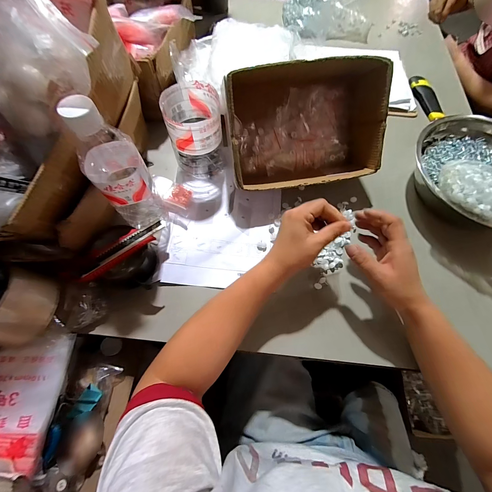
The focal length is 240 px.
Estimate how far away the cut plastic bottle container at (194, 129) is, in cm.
42.0
